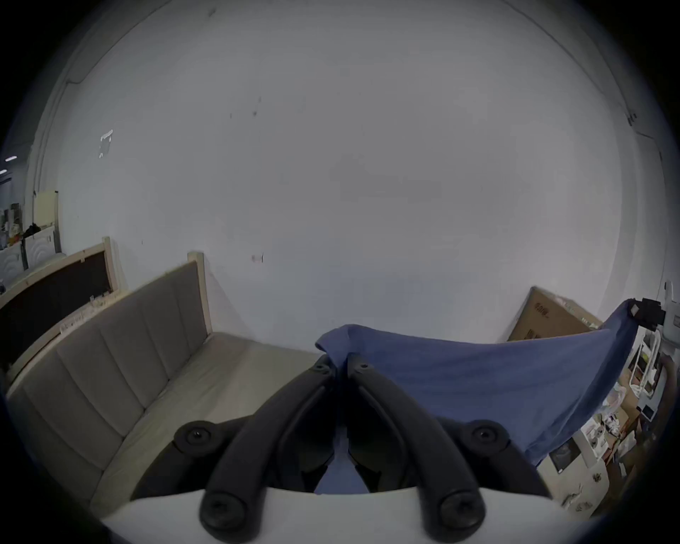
**Question:** Determine whether pixel <450, 200> is located at a distance greater than 50 inches from the camera.
**Answer:** no

**Question:** what is distance of pixel <288, 199> to the camera
Give it in inches. Leave out the unit.
**Answer:** 25.4

**Question:** Report the depth value at pixel <321, 228>. Give it in inches. Leave out the unit.
**Answer:** 26.4

**Question:** Tell me how far into the scene pixel <219, 330> sits, measured from the camera. Give it in inches. Leave out the unit.
**Answer:** 33.0

**Question:** is pixel <408, 180> closer than 11 inches to the camera
**Answer:** no

